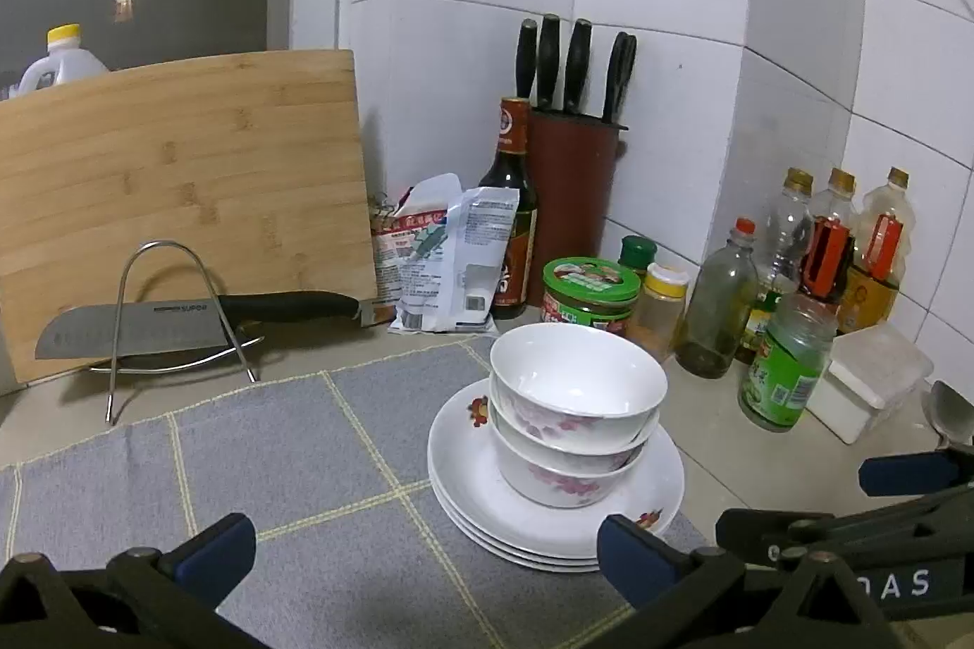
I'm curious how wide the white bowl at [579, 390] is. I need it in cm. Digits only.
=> 10.4
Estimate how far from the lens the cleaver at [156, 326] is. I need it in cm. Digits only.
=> 40.0
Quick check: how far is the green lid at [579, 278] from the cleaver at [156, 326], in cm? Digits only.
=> 40.0
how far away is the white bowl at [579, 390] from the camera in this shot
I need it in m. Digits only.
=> 0.351
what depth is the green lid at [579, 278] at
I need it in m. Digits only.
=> 0.505
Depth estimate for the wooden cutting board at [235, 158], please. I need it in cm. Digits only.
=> 40.3
